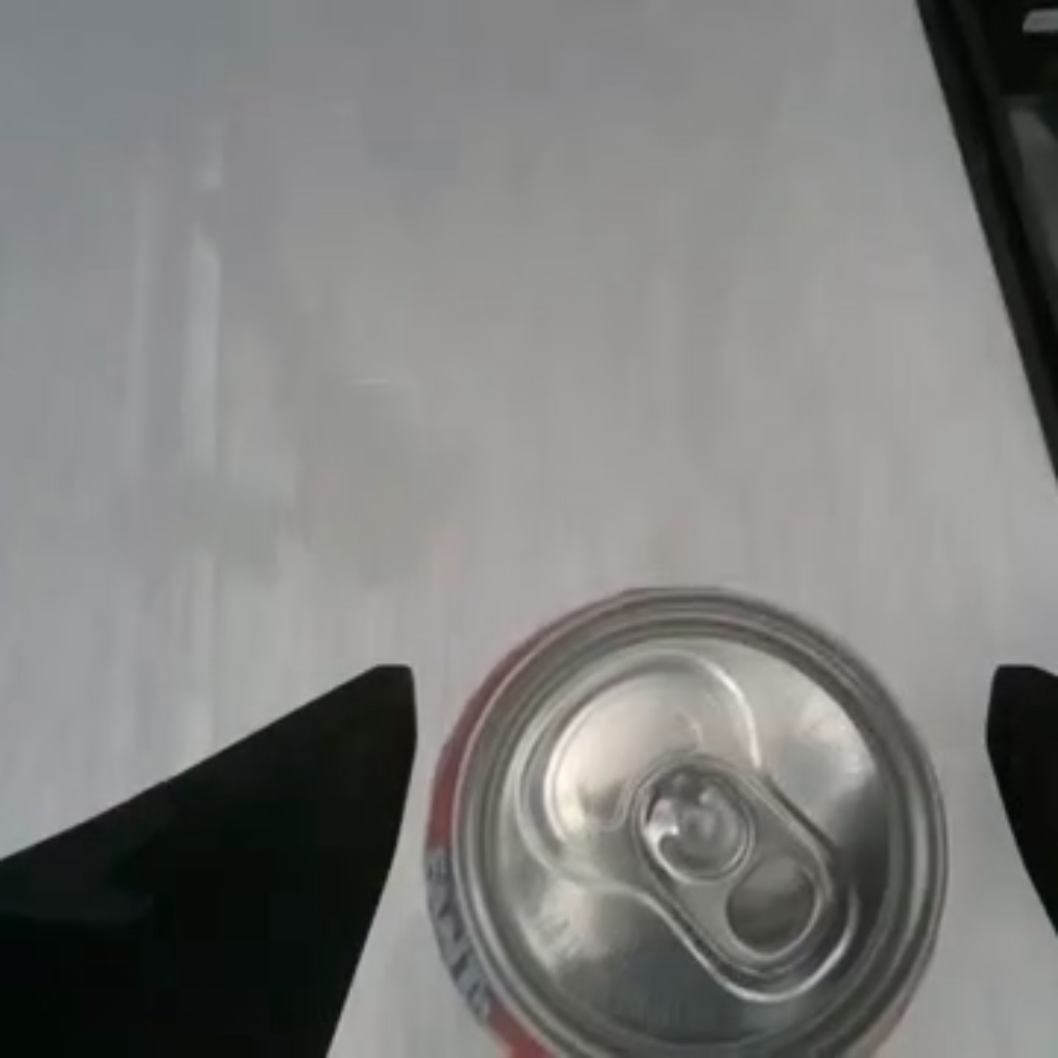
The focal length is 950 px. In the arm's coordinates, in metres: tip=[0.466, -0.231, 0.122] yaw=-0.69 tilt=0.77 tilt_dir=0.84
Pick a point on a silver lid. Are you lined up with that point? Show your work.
Silver lid: at (700, 839)
Where the gripper would land if lowered straight down: (696, 704)
Gap right in the picture ≈ 0.000 m
Gap up in the picture ≈ -0.014 m
Picture right, in the arm's axes = (cos(yaw), sin(yaw)) = (cos(-0.69), sin(-0.69)) = (0.771, -0.637)
Picture up, in the arm's axes = (-sin(yaw), cos(yaw)) = (0.637, 0.771)
Move = gap right × picture right + gap up × picture up = 0.000 × (0.771, -0.637) + (-0.014) × (0.637, 0.771) = (-0.009, -0.011) m
Target = tip + move = (0.466, -0.231) + (-0.009, -0.011) = (0.457, -0.242) m
Length of the move = √((-0.009)² + (-0.011)²) = 0.014 m
Lined up (within 0.02 m)? 0.014 < 0.02, so yes
